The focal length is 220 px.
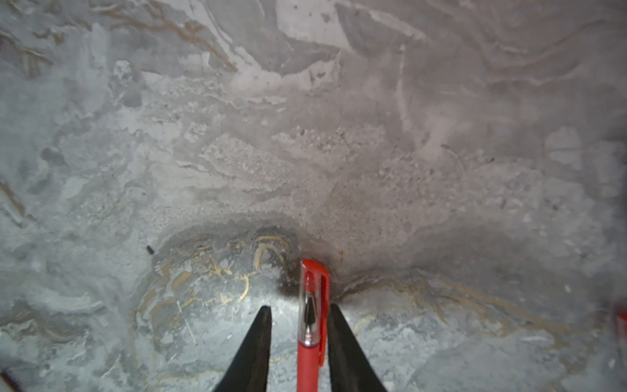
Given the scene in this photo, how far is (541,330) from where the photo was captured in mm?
93

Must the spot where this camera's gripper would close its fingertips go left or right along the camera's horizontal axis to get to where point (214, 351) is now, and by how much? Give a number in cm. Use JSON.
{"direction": "left", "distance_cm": 4.4}

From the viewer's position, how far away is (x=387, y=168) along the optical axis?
0.092 meters

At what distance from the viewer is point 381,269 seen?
0.099m

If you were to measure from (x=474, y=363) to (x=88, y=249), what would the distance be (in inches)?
7.90

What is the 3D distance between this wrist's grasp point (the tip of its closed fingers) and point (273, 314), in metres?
0.020

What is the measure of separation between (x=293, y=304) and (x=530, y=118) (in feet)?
0.400

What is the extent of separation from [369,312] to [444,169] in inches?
2.69

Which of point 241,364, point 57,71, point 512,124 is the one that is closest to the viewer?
point 241,364

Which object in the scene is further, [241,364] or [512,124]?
[512,124]

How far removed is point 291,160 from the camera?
9.8cm

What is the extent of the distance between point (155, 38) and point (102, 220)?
90 millimetres

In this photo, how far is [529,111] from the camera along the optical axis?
0.271 ft

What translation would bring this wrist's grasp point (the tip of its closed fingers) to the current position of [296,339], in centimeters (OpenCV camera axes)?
(0.0, 1.9, 1.6)

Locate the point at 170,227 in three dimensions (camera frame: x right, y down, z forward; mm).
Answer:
(-64, 17, 111)

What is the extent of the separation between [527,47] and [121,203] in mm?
186

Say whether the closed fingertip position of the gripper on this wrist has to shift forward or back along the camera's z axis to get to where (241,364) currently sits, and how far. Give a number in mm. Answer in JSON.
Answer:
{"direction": "back", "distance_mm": 31}

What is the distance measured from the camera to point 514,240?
9.0cm

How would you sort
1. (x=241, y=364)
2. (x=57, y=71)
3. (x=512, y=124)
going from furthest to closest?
(x=57, y=71) > (x=512, y=124) > (x=241, y=364)

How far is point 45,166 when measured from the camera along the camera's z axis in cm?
11.6

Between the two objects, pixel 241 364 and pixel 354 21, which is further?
pixel 354 21

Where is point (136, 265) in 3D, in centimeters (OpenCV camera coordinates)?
(-8.6, 3.6, 11.7)

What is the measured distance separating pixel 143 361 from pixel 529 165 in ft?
0.688

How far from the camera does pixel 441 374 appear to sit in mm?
102

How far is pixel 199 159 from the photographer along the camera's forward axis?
103 millimetres

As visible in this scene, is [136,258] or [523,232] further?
[136,258]

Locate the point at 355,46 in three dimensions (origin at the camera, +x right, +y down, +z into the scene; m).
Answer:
(0.023, -0.055, 0.088)
